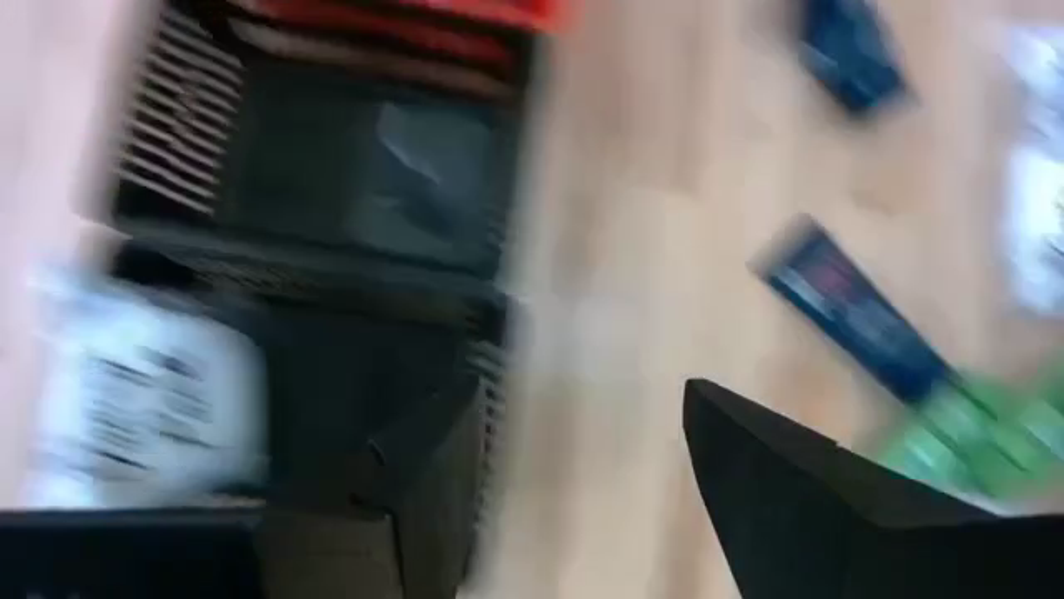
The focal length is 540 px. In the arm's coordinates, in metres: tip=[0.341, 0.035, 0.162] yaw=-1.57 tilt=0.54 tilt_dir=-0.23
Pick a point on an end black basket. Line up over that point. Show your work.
End black basket: pixel (341, 375)
Going straight down, the gripper lands at: (516, 400)
Gap right in the image ≈ -0.081 m
Gap up in the image ≈ 0.011 m
Image right, in the arm's axes = (cos(yaw), sin(yaw)) = (cos(-1.57), sin(-1.57)) = (0.001, -1.000)
Image up, in the arm's axes = (-sin(yaw), cos(yaw)) = (1.000, 0.001)
Move = gap right × image right + gap up × image up = -0.081 × (0.001, -1.000) + 0.011 × (1.000, 0.001) = (0.011, 0.081) m
Goal = tip + move = (0.341, 0.035) + (0.011, 0.081) = (0.352, 0.116) m
Length of the move = √(0.011² + 0.081²) = 0.082 m
Lined up before moving (within 0.02 m)? 0.082 ≥ 0.02, so no
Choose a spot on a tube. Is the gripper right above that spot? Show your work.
Tube: pixel (850, 316)
Going straight down, the gripper lands at: (516, 400)
Gap right in the image ≈ 0.168 m
Gap up in the image ≈ 0.041 m
Image right, in the arm's axes = (cos(yaw), sin(yaw)) = (cos(-1.57), sin(-1.57)) = (0.001, -1.000)
Image up, in the arm's axes = (-sin(yaw), cos(yaw)) = (1.000, 0.001)
Move = gap right × image right + gap up × image up = 0.168 × (0.001, -1.000) + 0.041 × (1.000, 0.001) = (0.041, -0.168) m
Goal = tip + move = (0.341, 0.035) + (0.041, -0.168) = (0.382, -0.133) m
Length of the move = √(0.041² + (-0.168)²) = 0.173 m
Lined up (within 0.02 m)? 0.173 ≥ 0.02, so no
